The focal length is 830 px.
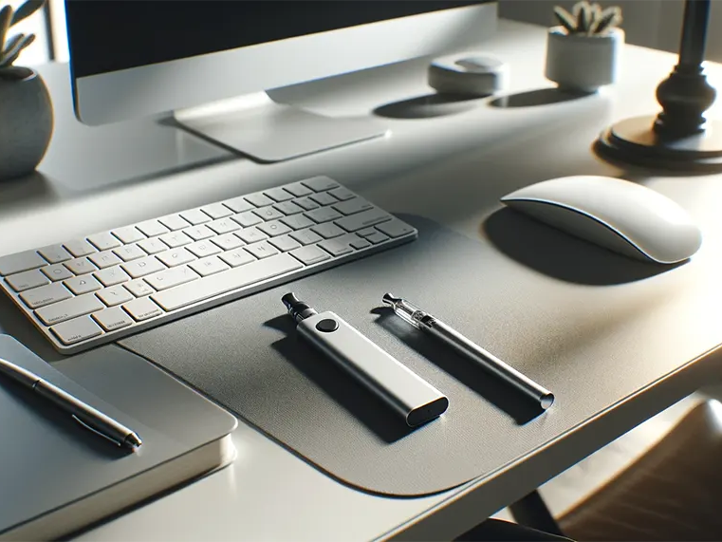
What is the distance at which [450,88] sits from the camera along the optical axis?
3.77 feet

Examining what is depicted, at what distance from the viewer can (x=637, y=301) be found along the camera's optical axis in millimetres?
632

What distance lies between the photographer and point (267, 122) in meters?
1.02

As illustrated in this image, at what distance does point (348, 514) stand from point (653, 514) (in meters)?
0.52

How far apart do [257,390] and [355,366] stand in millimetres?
64

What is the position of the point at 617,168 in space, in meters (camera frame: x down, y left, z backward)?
(-0.11, -0.28, -0.90)

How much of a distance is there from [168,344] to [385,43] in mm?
574

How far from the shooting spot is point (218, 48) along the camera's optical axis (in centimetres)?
86

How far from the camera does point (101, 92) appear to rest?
78 cm

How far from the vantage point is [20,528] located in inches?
15.4

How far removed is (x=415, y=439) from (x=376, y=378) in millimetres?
51

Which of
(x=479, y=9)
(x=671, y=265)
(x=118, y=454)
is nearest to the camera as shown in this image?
(x=118, y=454)

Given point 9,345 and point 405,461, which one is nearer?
point 405,461

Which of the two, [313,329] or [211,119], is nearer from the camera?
[313,329]

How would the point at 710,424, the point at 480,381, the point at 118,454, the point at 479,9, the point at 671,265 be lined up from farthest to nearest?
the point at 479,9, the point at 710,424, the point at 671,265, the point at 480,381, the point at 118,454

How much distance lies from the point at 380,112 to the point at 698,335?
598mm

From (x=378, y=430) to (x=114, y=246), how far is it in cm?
31

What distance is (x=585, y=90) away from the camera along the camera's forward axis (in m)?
1.15

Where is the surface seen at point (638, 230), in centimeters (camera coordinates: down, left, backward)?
(-3, -23, -68)

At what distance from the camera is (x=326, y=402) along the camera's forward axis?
51cm

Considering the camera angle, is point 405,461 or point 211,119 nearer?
point 405,461

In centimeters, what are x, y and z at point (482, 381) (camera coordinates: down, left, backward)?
(7, -8, -54)

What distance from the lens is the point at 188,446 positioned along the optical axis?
0.45 m
